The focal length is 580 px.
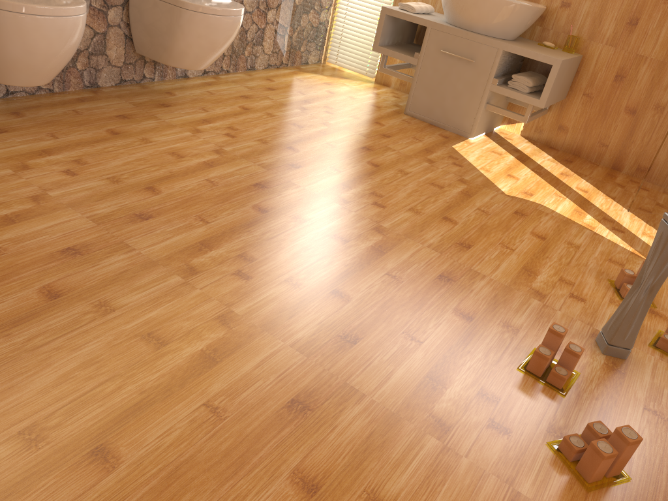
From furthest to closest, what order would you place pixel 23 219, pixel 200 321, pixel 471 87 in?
pixel 471 87 > pixel 23 219 > pixel 200 321

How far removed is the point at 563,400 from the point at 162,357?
1042 millimetres

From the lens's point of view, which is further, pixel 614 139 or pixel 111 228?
pixel 614 139

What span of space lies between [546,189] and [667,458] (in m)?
1.78

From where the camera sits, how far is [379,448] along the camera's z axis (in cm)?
127

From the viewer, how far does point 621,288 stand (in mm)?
2134

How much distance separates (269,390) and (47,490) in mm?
492

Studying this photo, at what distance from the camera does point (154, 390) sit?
1.28 metres

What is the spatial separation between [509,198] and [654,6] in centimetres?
150

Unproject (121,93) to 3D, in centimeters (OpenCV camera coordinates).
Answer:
(-107, -79, 292)

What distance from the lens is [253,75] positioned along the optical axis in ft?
12.2

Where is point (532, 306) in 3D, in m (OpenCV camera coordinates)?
(0.66, 0.19, 1.93)

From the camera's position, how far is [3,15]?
1964 millimetres

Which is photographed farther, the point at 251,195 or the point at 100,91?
the point at 100,91

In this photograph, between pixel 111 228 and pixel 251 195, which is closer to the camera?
pixel 111 228

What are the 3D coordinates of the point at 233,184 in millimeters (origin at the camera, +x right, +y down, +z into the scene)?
(-396, -260, 2271)

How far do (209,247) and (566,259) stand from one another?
140 centimetres

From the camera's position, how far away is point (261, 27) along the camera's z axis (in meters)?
3.68

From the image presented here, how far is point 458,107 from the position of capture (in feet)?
11.4

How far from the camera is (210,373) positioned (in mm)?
1361

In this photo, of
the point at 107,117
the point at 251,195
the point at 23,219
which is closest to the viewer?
the point at 23,219

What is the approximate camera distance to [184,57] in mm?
2814

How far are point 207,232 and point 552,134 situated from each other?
263cm
